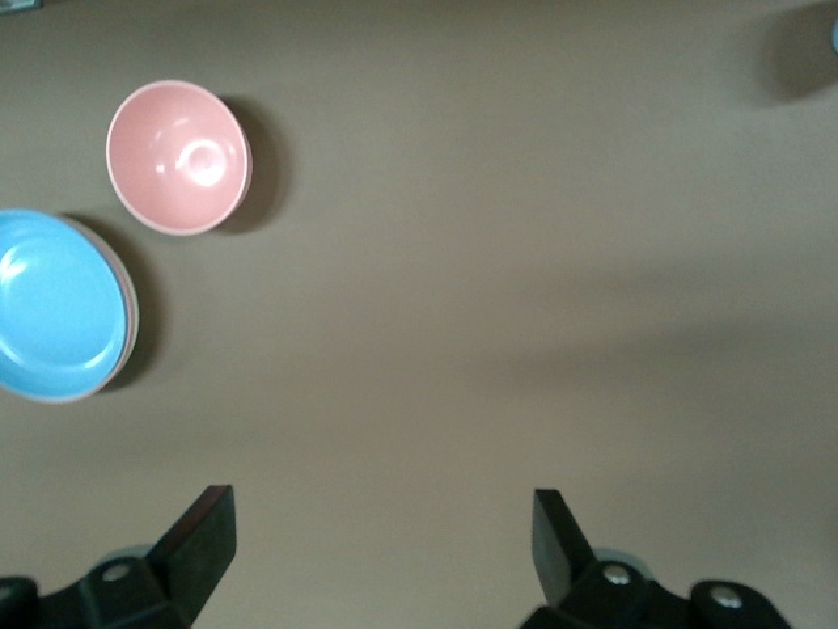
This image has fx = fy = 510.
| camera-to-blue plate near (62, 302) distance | 21 inches |
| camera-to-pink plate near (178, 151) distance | 20 inches |
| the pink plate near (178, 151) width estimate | 5 inches |
